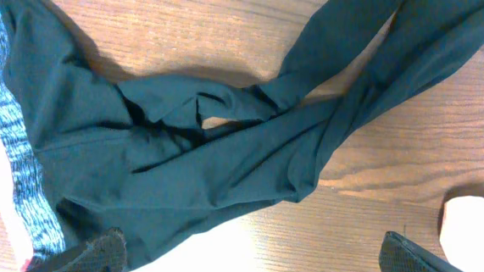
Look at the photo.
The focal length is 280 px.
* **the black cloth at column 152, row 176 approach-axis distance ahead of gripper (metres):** 0.174
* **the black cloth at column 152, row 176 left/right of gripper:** left
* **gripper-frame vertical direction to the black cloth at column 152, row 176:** down
